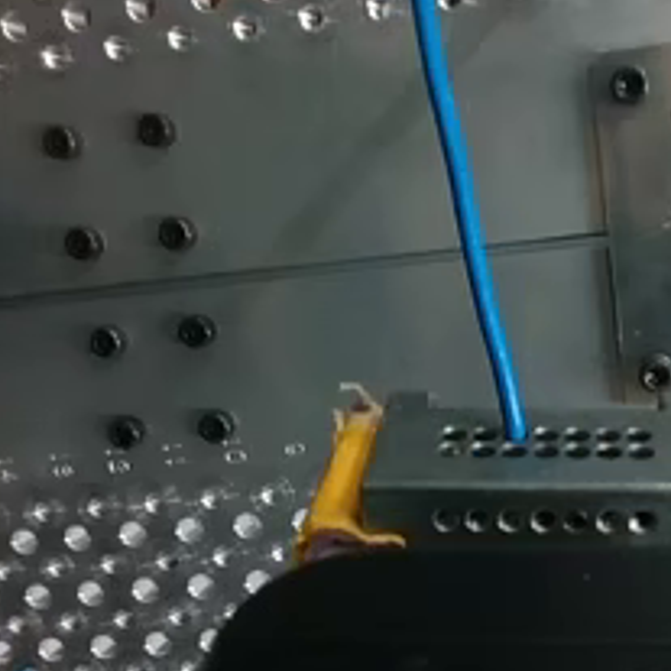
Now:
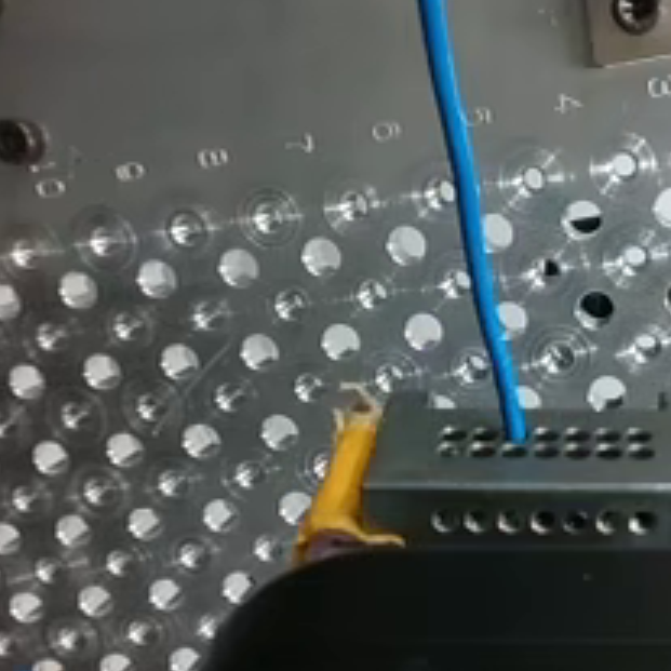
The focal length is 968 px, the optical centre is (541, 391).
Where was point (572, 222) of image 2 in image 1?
hidden
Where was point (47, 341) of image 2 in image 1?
[219, 559]
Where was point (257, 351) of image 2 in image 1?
hidden
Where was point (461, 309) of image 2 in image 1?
hidden
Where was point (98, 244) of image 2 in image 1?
[264, 495]
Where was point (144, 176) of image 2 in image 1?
[302, 451]
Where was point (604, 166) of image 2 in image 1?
hidden
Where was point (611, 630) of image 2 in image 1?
on the gripper
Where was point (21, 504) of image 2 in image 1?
out of view
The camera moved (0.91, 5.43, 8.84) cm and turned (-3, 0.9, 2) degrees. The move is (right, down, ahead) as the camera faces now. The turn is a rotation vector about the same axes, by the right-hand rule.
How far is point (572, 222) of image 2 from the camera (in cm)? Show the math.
Match in image 1: hidden, so can't triangulate
Depth by eye ≈ 21.5 cm
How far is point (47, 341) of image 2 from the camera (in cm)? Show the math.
Match in image 1: (219, 559)
Lens distortion: small
Corrected for the turn = (219, 559) rotated by (3, -0.9, -2) degrees = (210, 519)
Shift in y = 519 − 341 = 178 px
Pixels from centre = 519 − 391 = 128 px
Depth = (focal length × move down − pixels from centre × move ahead) / shift = (968 × 5.43 − 128 × 8.84) / 178 = (5256.24 − 1131.52) / 178 = 4124.72 / 178 = 23.2 cm
